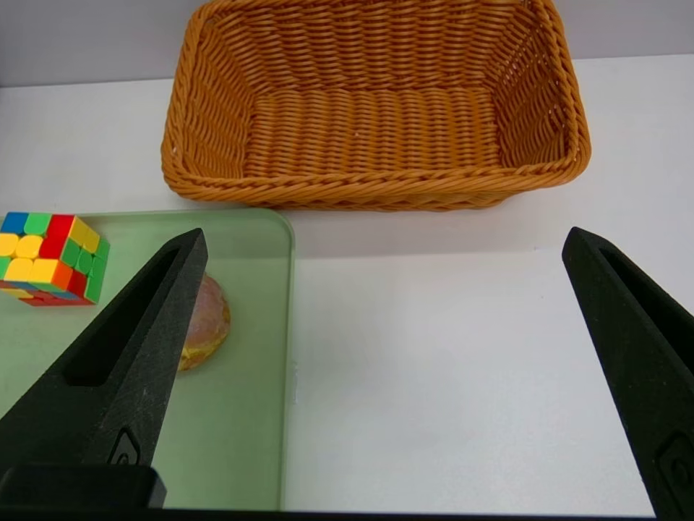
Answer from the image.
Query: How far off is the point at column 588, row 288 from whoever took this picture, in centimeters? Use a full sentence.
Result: The depth of the point at column 588, row 288 is 10.7 cm.
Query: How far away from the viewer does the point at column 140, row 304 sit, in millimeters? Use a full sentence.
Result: The z-distance from the camera to the point at column 140, row 304 is 92 mm.
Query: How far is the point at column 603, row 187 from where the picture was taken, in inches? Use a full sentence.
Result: From the lens, the point at column 603, row 187 is about 15.7 in away.
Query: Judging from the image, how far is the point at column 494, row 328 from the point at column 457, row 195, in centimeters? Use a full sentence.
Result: The real-world distance between the point at column 494, row 328 and the point at column 457, row 195 is approximately 10.4 cm.
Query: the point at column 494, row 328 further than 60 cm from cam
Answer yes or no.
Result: no
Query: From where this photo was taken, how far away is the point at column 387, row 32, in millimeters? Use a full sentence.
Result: From the lens, the point at column 387, row 32 is about 407 mm away.
